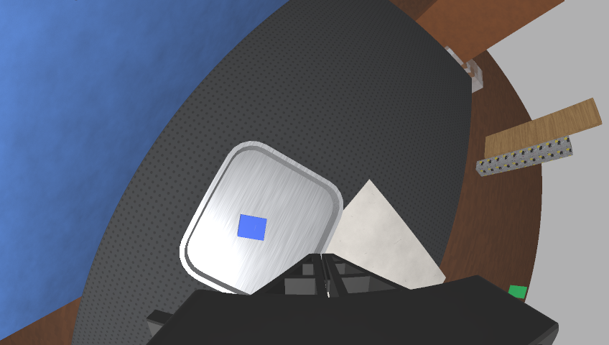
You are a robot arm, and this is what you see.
lateral/vertical alignment correction for the tray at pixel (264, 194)
Answer in centimetres.
Shift 6.9 cm to the left and 1.3 cm up.
Would lining up on the block mean heading right? Yes or no?
no
gripper-frame offset to pixel (336, 143) (centimetres)?
4.8 cm to the right, 9.8 cm up and 27.8 cm forward in the gripper frame.
Report the distance the block lies ahead of the fingertips along the gripper's heading. Answer in centimetres.
I'd say 16.7 cm.
Are the gripper fingertips closer than 21 cm to pixel (408, 177)? Yes or no?
no
How far forward, along the gripper's axis, is the tray from the tips of the jaws (centimetres)?
21.9 cm.
What distance along the pointing axis separates the jaws from pixel (314, 137) (centimetres)?
26.7 cm ahead.
